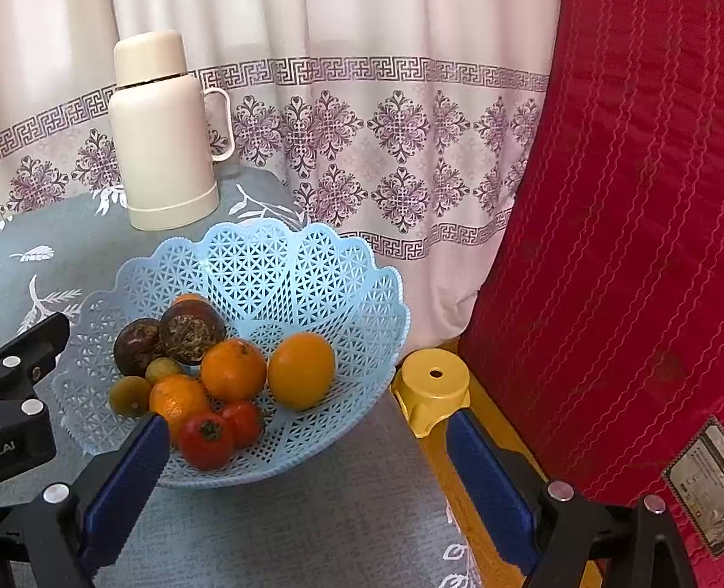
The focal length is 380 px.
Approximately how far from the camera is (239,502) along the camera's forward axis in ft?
0.525

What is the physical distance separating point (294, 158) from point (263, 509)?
59.3cm

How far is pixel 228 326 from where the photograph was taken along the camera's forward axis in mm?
268

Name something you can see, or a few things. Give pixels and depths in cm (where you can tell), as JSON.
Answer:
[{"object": "red quilted cushion", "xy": [647, 211]}, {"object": "yellow stool", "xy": [430, 389], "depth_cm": 97.7}, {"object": "light blue lattice basket", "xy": [286, 268], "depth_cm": 28.4}, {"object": "cream thermos", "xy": [165, 132], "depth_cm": 35.6}]

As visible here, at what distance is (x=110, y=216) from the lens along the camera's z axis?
44.3cm

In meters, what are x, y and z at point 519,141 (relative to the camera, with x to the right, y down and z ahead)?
(0.427, -0.400, 0.878)

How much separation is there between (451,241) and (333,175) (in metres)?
0.347

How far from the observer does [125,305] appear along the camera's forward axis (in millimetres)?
236

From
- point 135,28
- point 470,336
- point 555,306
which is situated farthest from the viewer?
point 470,336

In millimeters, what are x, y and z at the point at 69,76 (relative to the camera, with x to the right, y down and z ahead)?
(-488, -397, 425)

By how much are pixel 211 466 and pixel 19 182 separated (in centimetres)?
70.4

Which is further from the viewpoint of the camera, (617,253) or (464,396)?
(464,396)

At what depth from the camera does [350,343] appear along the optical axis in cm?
23.6

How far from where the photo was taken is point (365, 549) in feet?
0.479

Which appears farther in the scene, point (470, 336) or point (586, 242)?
point (470, 336)

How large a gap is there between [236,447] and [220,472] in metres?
0.020

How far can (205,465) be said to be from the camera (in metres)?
0.150

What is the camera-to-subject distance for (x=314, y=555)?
0.462 feet
